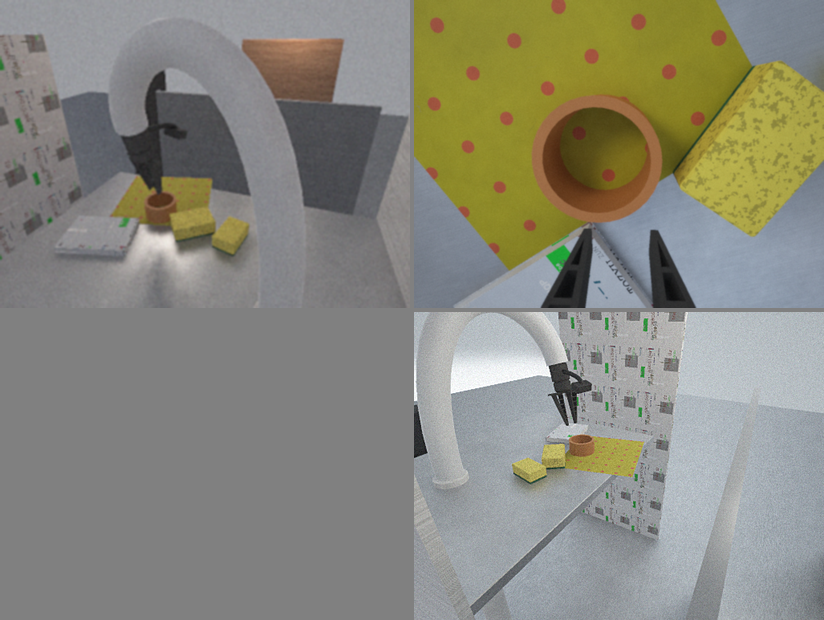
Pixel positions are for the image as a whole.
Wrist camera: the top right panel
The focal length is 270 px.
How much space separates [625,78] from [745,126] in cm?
9.9

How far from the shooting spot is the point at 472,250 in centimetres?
26.7

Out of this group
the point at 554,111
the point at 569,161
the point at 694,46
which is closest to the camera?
the point at 554,111

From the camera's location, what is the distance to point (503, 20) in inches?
8.59

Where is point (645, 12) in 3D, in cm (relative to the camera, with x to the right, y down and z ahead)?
(2.1, -10.9, 21.2)

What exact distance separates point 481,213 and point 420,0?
18.4cm

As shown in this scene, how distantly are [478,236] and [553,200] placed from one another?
117 mm

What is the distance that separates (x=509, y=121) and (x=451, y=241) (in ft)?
0.44

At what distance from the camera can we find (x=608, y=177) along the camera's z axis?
243 mm

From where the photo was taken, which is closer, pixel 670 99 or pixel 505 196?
pixel 670 99

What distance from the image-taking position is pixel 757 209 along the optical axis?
0.657ft

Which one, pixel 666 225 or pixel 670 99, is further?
pixel 666 225

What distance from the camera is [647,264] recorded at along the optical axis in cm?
26.1

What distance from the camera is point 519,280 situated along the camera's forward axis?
250mm

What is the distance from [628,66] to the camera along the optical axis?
0.22m

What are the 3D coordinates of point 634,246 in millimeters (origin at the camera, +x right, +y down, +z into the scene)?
(15, 86, 257)

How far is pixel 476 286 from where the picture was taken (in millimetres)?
276

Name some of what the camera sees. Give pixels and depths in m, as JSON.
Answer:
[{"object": "sponge", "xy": [757, 148], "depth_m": 0.190}]
